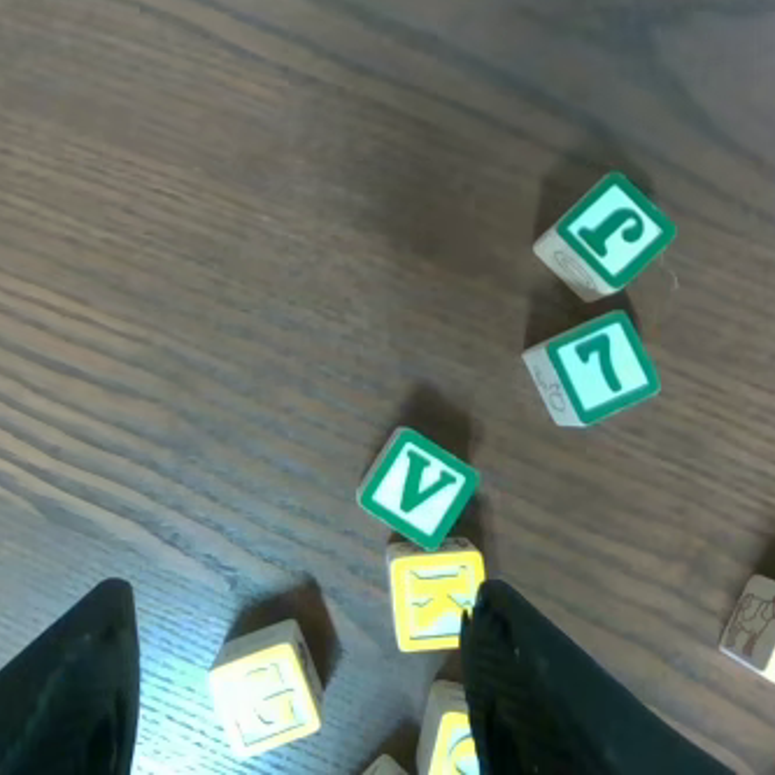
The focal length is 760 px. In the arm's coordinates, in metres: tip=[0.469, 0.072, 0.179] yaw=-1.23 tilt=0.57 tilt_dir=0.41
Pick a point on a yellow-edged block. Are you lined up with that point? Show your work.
Yellow-edged block: pixel (436, 578)
Going straight down, the gripper lands at: (310, 505)
Offset right in the picture ~ 0.041 m
Offset up in the picture ~ -0.021 m
Picture right, in the arm's axes = (cos(yaw), sin(yaw)) = (cos(-1.23), sin(-1.23)) = (0.334, -0.942)
Picture up, in the arm's axes = (-sin(yaw), cos(yaw)) = (0.942, 0.334)
Move = offset right * picture right + offset up * picture up = 0.041 * (0.334, -0.942) + (-0.021) * (0.942, 0.334) = (-0.006, -0.046) m
New position = tip + move = (0.469, 0.072) + (-0.006, -0.046) = (0.463, 0.026) m
Length of the move = sqrt((-0.006)**2 + (-0.046)**2) = 0.046 m
Lined up (within 0.02 m)? 0.046 >= 0.02, so no
